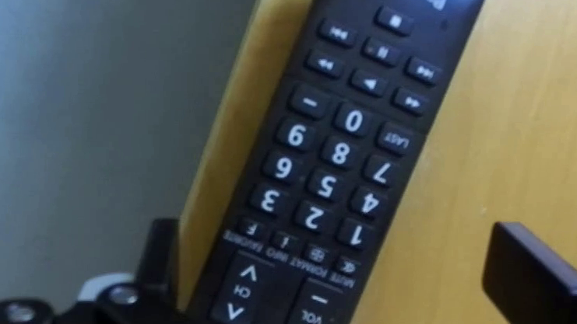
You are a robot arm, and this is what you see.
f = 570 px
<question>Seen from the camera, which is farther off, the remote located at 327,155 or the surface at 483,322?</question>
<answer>It's the surface at 483,322.</answer>
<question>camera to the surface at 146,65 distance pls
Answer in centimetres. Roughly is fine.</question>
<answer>41 cm or so.</answer>
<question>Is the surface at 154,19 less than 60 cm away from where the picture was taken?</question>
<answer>yes</answer>
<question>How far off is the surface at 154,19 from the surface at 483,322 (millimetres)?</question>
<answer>The distance is about 301 mm.</answer>
